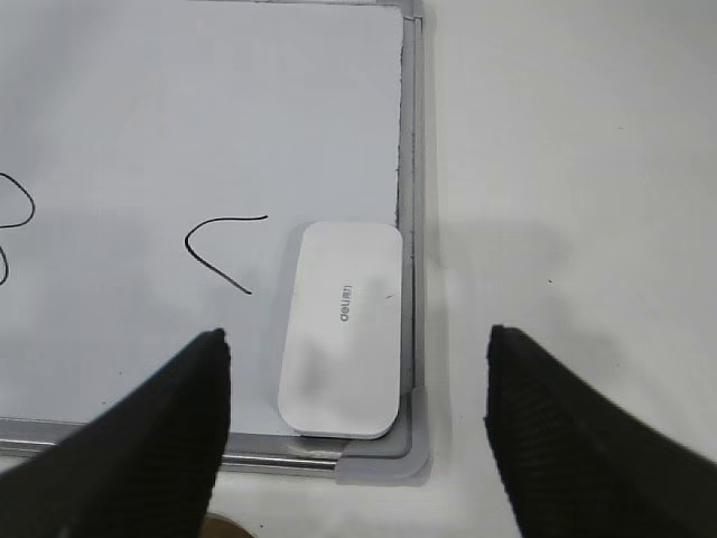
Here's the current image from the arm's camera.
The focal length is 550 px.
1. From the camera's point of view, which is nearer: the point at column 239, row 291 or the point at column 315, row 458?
point at column 315, row 458
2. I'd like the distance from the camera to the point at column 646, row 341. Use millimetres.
326
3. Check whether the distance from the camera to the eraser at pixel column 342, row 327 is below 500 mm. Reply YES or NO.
YES.
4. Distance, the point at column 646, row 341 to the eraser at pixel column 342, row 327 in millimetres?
181
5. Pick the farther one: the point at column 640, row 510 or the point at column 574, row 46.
point at column 574, row 46
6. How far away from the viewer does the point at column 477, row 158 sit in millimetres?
409
